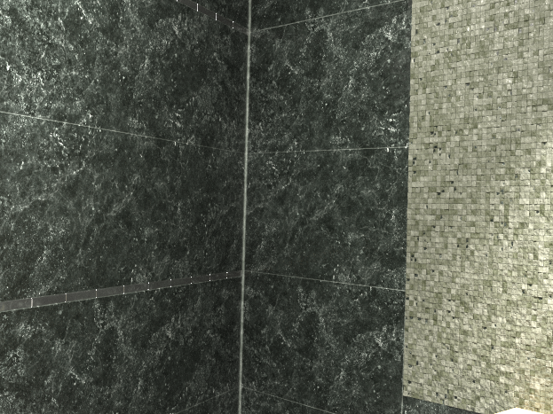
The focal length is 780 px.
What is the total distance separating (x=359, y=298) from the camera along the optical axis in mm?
3113

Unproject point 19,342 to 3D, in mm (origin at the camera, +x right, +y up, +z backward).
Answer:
(-753, -409, -2492)

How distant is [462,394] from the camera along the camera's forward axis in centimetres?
267

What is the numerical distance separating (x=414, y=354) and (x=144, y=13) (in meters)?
1.61

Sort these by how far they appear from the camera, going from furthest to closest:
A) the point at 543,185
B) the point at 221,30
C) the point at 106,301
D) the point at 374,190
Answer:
the point at 221,30 → the point at 374,190 → the point at 106,301 → the point at 543,185

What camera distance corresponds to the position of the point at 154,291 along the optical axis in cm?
310

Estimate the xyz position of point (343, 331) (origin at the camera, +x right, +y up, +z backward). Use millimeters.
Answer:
(274, -510, -3178)

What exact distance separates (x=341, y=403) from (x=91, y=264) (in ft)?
3.75

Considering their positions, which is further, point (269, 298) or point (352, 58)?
point (269, 298)

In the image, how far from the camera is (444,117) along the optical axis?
278cm

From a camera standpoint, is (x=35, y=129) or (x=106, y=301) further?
(x=106, y=301)

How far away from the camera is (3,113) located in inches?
95.5

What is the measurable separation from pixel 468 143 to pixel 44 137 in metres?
1.37

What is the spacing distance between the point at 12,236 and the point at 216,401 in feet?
4.65

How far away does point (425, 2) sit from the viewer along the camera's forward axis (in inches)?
113

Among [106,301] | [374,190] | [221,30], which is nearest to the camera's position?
[106,301]

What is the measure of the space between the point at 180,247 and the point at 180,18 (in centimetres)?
91

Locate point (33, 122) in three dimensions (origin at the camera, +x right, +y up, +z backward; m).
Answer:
(-0.72, 0.25, -2.53)

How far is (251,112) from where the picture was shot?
3.71m

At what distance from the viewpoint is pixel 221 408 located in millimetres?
3583

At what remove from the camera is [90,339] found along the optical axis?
2778 mm

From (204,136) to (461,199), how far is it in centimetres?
121
